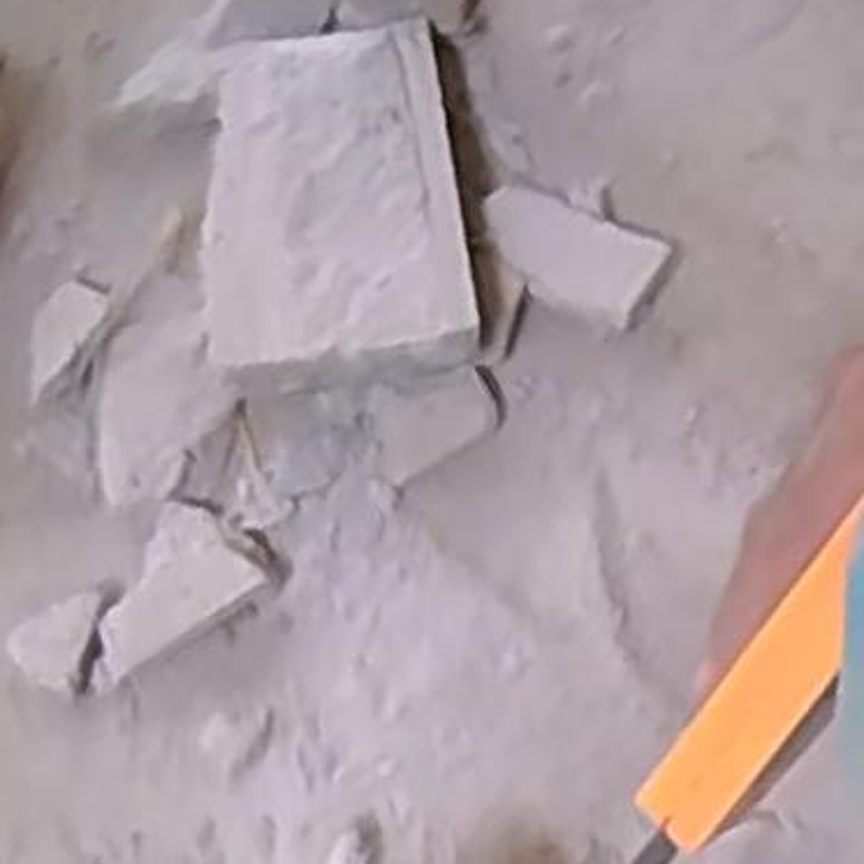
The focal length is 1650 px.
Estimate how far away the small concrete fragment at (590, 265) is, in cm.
67.9
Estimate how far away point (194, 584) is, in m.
0.604
